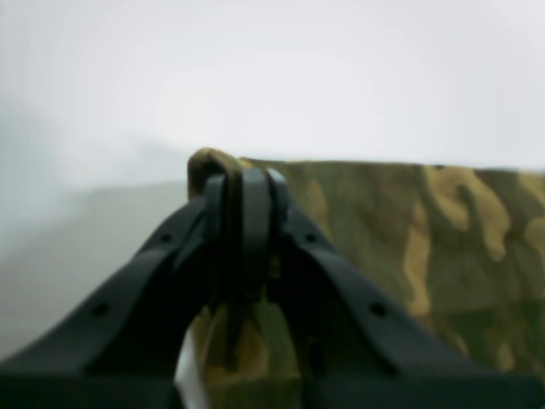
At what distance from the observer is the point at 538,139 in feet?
0.565

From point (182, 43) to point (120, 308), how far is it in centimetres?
16.8

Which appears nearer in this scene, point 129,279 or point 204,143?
point 129,279

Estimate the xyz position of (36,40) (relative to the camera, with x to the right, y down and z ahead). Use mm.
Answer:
(-148, -103, 179)

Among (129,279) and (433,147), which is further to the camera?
(433,147)

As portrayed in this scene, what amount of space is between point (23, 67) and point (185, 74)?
0.104m

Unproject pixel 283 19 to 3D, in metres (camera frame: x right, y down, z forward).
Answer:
(0.006, -0.107, 0.180)

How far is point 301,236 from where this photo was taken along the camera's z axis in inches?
3.54

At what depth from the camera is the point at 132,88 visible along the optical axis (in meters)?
0.174

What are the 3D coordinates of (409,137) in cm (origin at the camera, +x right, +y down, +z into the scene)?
(7.2, -3.6, 17.1)

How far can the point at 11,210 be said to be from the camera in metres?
0.165

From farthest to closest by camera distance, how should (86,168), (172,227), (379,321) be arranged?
(86,168) → (172,227) → (379,321)

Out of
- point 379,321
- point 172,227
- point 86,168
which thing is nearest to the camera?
point 379,321

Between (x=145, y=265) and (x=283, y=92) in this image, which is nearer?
(x=145, y=265)

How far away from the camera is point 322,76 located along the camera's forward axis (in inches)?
6.92

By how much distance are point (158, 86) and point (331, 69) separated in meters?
0.099

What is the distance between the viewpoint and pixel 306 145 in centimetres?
16.9

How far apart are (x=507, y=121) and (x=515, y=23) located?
0.058 metres

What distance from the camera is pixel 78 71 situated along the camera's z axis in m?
0.176

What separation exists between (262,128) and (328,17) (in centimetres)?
7.6

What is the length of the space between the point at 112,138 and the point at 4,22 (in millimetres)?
111

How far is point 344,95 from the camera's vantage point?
0.174 m

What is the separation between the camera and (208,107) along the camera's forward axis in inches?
6.80
